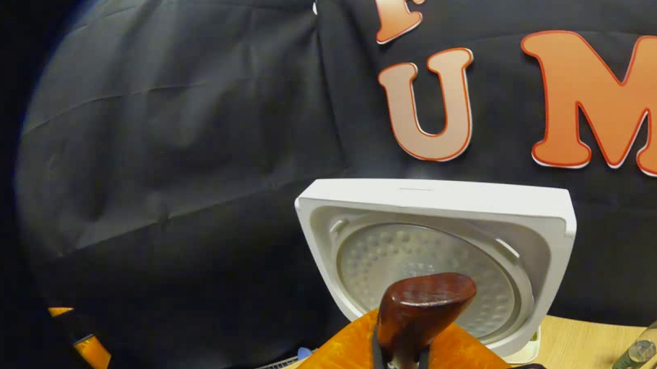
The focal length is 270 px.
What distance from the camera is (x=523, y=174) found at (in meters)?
0.427

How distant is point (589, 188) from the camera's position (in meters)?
0.305

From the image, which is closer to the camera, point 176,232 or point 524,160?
point 524,160

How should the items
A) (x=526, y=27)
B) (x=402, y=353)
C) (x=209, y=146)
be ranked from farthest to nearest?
(x=209, y=146) > (x=526, y=27) > (x=402, y=353)

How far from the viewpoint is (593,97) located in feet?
0.843

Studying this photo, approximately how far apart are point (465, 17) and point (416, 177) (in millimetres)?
499

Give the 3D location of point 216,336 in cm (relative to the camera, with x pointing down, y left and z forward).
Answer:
(64.0, 49.1, 78.8)

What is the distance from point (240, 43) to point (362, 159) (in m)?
0.603

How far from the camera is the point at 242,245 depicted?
801mm

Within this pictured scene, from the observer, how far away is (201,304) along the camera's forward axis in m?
0.794

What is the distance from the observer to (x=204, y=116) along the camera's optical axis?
746 millimetres

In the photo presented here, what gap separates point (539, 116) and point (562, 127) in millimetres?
55

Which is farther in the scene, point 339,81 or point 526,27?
point 339,81

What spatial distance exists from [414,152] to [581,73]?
475mm

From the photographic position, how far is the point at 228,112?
72.6 centimetres

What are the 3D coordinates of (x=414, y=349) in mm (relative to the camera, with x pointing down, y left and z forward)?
(77, -30, 83)

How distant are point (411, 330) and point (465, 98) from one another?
572mm

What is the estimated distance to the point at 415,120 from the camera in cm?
62.8

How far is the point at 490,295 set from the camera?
0.164 metres

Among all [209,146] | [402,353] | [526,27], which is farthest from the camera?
[209,146]

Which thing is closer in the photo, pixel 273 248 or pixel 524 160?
pixel 524 160

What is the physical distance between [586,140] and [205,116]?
0.990 m

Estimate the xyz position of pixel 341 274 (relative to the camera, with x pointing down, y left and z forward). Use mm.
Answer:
(111, -10, 270)
